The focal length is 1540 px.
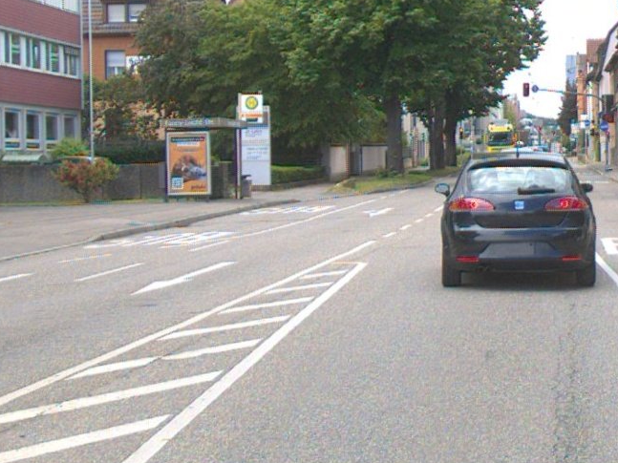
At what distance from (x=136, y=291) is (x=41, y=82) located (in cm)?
5635

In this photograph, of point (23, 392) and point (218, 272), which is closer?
point (23, 392)

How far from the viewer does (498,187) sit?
16163 mm

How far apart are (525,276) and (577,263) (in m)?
0.94

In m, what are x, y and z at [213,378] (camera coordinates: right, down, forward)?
(-0.58, 0.88, 9.96)

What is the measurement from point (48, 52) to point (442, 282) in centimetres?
5884

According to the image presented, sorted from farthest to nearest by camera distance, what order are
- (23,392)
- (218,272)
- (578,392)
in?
(218,272) → (23,392) → (578,392)

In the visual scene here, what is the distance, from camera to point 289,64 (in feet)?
227

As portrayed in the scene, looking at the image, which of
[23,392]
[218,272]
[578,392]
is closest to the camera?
[578,392]

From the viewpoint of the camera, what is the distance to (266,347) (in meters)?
11.4

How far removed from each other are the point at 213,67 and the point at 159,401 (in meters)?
66.3

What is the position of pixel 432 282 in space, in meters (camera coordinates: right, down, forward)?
(1.32, 0.52, 16.64)

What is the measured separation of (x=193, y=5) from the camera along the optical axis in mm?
77470

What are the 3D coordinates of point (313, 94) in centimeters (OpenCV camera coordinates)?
(24, -627, 7489)

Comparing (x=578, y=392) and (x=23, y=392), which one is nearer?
(x=578, y=392)

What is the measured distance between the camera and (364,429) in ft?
26.4

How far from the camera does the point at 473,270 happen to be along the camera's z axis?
17852mm

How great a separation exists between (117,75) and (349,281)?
6340 centimetres

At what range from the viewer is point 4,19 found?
221ft

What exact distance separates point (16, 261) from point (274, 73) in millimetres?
49506

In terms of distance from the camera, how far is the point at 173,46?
76880 millimetres

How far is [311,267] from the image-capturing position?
63.5ft
